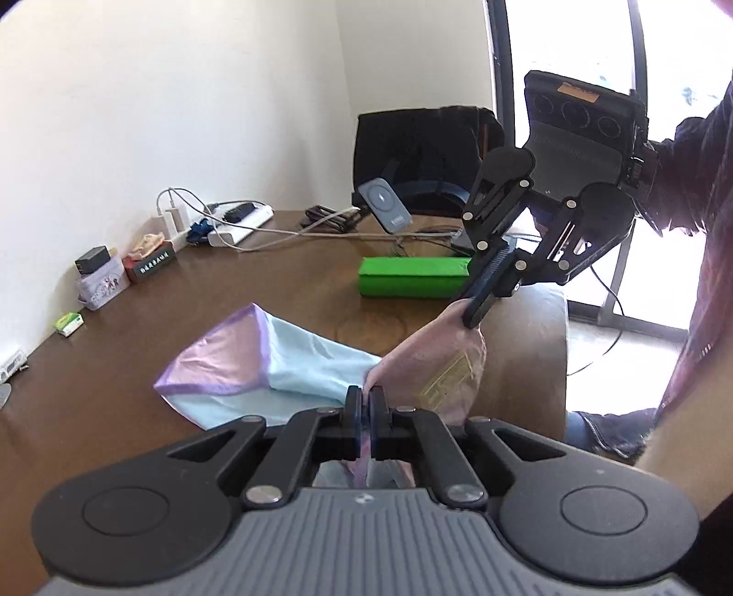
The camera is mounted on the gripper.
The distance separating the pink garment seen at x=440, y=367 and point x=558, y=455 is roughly 11.3 centimeters.
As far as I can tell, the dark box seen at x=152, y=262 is 56.5 centimeters from the camera.
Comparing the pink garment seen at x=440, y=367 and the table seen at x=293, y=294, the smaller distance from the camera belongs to the pink garment.
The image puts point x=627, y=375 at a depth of 108.0 centimeters.
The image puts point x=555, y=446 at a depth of 7.3 centimeters.
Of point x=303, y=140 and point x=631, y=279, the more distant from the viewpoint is point x=631, y=279.
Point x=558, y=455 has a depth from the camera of 6.9 centimeters.
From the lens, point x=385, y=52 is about 102.3 centimeters away.
